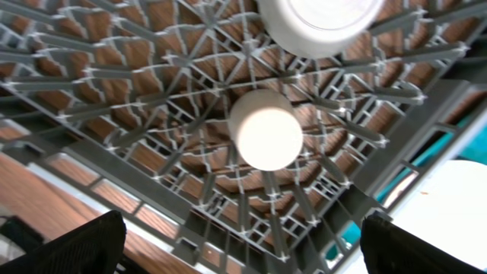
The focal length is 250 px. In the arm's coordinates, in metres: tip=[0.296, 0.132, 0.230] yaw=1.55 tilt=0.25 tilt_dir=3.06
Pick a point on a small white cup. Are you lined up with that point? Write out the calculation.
Small white cup: pixel (264, 126)
Spot straight below the gripper: (241, 148)
Error right in the picture ≈ 0.019 m
Error up in the picture ≈ 0.019 m
Picture right, in the arm's axes = (cos(yaw), sin(yaw)) = (cos(1.55), sin(1.55)) = (0.021, 1.000)
Picture up, in the arm's axes = (-sin(yaw), cos(yaw)) = (-1.000, 0.021)
Move = error right × picture right + error up × picture up = 0.019 × (0.021, 1.000) + 0.019 × (-1.000, 0.021) = (-0.019, 0.019) m
Goal = tip + move = (0.296, 0.132) + (-0.019, 0.019) = (0.277, 0.151) m
Distance to move = √((-0.019)² + 0.019²) = 0.027 m
Lined up (within 0.02 m)? 0.027 ≥ 0.02, so no
